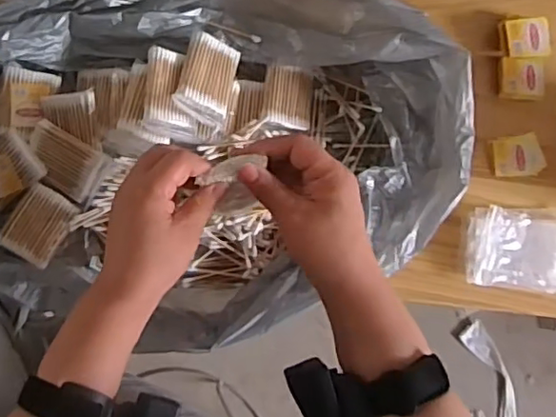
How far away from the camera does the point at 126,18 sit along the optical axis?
56.0 centimetres

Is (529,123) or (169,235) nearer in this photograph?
(169,235)

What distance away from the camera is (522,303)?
65.2 cm

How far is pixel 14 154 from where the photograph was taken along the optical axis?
518 mm

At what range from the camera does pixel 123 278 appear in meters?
0.394

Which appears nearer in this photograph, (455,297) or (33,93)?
(33,93)

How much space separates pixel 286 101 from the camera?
23.71 inches

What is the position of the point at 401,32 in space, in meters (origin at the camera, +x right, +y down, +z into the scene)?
(0.107, -0.157, 0.542)

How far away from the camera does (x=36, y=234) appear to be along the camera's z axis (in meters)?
0.537

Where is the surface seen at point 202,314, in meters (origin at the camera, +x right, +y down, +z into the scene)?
(-0.078, 0.108, 0.596)

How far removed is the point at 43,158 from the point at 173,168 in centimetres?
19.7

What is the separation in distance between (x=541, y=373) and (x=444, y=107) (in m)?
0.805

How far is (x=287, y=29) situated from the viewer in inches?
22.19

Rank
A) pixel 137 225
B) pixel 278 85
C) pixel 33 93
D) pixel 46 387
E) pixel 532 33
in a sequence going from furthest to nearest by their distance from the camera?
pixel 532 33, pixel 278 85, pixel 33 93, pixel 137 225, pixel 46 387

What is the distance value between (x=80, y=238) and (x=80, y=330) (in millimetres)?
199

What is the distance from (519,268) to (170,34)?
42.0cm

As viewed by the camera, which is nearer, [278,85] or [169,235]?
[169,235]

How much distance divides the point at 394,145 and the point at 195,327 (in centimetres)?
26.1

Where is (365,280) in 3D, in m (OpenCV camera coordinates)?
(0.058, 0.049, 0.429)

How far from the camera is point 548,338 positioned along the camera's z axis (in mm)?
1202

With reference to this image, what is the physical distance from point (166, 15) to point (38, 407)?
0.383 metres

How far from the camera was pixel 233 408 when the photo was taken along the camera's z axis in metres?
1.060

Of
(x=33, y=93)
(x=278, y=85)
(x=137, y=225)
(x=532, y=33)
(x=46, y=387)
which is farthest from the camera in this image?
(x=532, y=33)
